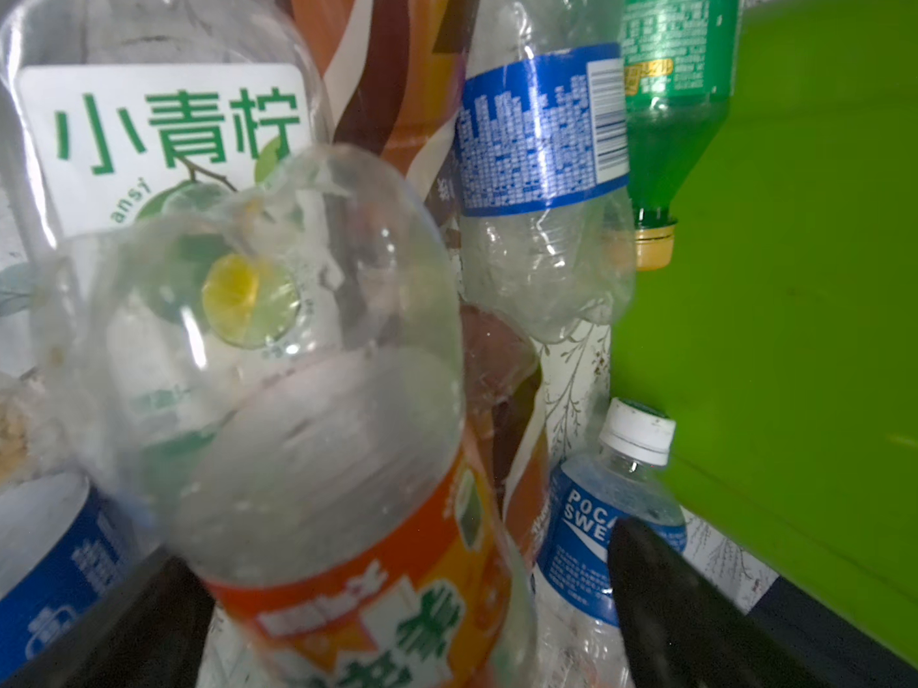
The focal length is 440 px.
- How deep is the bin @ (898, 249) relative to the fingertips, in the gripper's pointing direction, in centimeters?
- 6.1 centimeters in the pointing direction.
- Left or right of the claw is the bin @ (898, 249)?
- Right.
